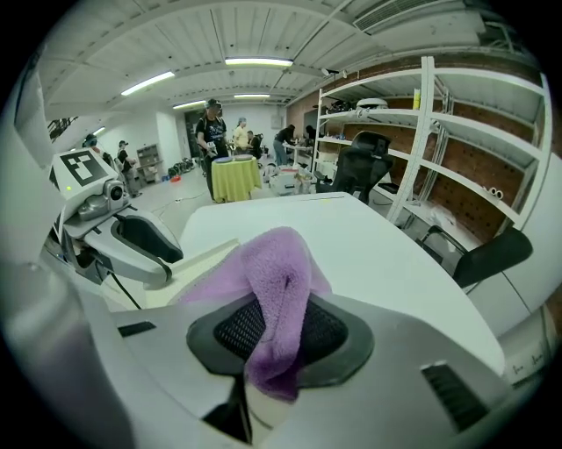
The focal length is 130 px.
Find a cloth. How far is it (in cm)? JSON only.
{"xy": [234, 178], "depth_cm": 156.3}
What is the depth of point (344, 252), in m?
0.278
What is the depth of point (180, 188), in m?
2.757
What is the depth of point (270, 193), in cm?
252.1
